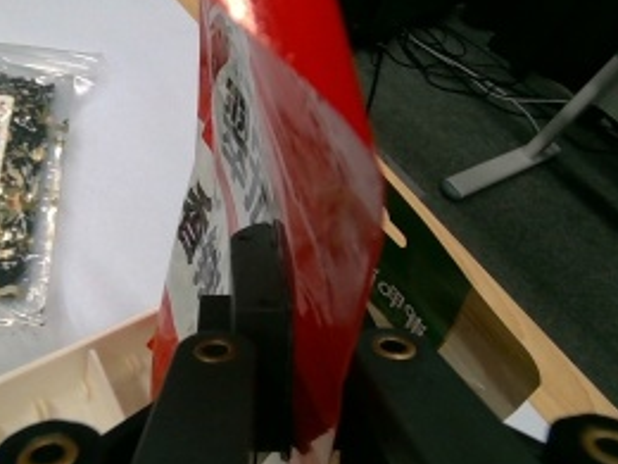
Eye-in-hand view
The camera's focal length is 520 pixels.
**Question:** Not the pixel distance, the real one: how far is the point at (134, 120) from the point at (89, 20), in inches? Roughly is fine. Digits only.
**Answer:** 5

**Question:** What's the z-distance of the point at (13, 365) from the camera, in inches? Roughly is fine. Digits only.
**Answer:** 10

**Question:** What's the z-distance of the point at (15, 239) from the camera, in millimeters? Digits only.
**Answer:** 279

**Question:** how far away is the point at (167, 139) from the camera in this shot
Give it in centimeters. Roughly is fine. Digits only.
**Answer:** 38

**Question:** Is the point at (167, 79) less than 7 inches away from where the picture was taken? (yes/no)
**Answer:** no

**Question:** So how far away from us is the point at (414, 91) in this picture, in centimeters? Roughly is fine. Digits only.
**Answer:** 174

